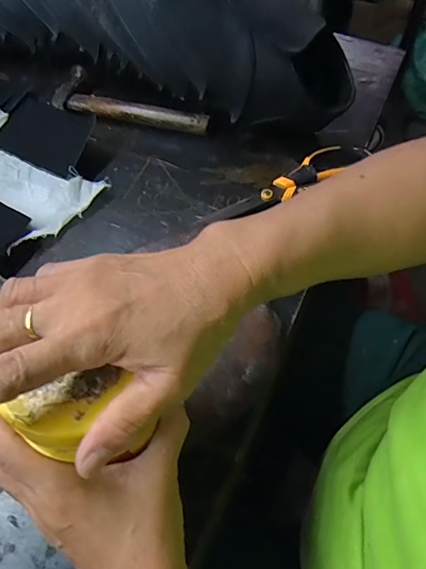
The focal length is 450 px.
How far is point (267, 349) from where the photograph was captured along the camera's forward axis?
35.6cm

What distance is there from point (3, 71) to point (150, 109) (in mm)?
221

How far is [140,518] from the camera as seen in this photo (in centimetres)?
24.8

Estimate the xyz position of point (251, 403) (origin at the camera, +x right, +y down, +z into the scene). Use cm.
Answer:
(2.9, 9.0, 34.0)

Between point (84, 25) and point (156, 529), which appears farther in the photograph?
point (84, 25)

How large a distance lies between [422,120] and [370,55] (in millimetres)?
1120

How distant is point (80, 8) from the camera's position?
470mm

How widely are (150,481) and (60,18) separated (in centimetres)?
49.2

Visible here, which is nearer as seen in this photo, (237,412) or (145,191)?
(237,412)

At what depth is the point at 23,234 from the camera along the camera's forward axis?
16.57 inches

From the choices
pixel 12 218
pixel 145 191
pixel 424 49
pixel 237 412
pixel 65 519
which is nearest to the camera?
pixel 65 519

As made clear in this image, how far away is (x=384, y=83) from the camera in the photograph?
55.0cm

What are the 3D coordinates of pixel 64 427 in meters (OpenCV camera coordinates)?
(-0.073, 0.070, 0.222)

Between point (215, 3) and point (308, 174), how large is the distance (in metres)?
0.181

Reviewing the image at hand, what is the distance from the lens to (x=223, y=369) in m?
0.347

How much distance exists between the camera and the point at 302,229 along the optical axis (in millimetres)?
256

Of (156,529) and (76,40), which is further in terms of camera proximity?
(76,40)

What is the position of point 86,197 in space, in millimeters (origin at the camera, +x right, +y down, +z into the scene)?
(-130, -90, 464)

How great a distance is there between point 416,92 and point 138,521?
5.163 feet

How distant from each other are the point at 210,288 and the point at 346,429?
0.240 metres

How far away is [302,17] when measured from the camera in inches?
17.59

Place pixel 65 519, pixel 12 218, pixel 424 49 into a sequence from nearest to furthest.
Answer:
pixel 65 519 → pixel 12 218 → pixel 424 49

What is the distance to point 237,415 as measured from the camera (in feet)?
1.099
